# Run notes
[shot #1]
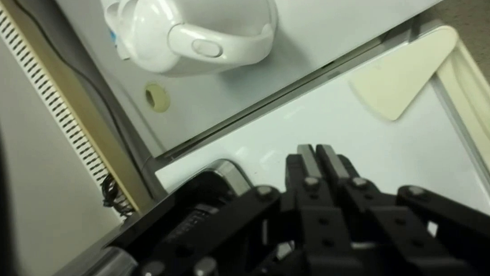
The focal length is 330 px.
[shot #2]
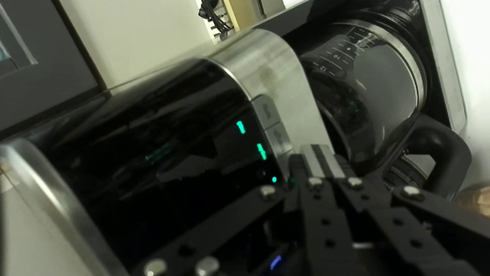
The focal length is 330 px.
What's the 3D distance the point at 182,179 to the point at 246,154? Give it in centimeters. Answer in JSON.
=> {"answer_cm": 3.3}
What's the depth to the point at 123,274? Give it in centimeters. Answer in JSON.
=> {"answer_cm": 12.0}
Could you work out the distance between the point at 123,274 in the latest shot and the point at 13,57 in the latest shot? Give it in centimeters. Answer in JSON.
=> {"answer_cm": 35.7}
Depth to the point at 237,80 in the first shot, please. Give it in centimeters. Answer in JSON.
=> {"answer_cm": 66.8}
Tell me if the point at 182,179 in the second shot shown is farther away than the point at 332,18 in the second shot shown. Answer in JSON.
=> {"answer": false}
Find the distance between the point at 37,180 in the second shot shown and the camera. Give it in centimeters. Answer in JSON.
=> {"answer_cm": 11.4}
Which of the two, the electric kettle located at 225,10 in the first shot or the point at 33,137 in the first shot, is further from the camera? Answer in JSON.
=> {"answer": "point at 33,137 in the first shot"}
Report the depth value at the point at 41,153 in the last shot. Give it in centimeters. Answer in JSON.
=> {"answer_cm": 11.8}
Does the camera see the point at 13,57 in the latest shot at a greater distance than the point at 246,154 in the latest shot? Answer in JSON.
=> {"answer": true}
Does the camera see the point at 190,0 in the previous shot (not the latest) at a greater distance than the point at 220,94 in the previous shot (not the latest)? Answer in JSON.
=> {"answer": false}
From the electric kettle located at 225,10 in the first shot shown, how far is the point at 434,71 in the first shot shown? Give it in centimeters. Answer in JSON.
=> {"answer_cm": 28.4}
